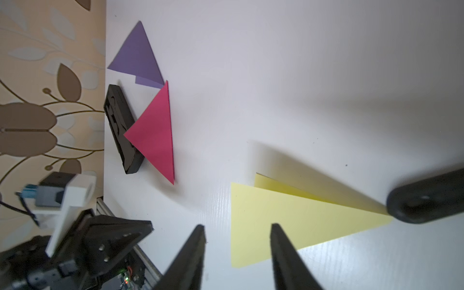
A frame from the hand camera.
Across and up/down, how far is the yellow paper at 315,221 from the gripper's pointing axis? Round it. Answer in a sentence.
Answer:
To line the gripper up with the yellow paper at 315,221 in its own frame, it should move 9 centimetres right and 6 centimetres down.
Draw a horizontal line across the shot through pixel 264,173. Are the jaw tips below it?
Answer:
Yes.
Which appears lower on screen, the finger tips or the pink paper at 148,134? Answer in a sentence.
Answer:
The finger tips are lower in the photo.
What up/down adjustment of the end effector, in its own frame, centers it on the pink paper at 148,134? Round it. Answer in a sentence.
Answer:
The up/down offset of the pink paper at 148,134 from the tool axis, in gripper coordinates, is 5 centimetres down.
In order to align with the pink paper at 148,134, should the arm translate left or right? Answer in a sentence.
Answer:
The side of the gripper that the pink paper at 148,134 is on is the left.
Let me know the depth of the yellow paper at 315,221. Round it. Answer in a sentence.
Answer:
The scene depth at the yellow paper at 315,221 is 18 centimetres.
